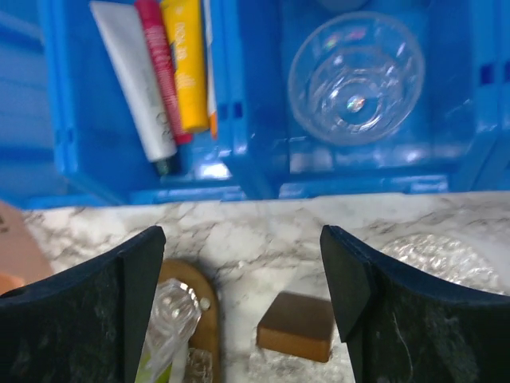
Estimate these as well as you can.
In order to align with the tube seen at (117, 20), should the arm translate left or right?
It's left for the tube seen at (117, 20).
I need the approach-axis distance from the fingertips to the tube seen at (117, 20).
23.4 centimetres or so.
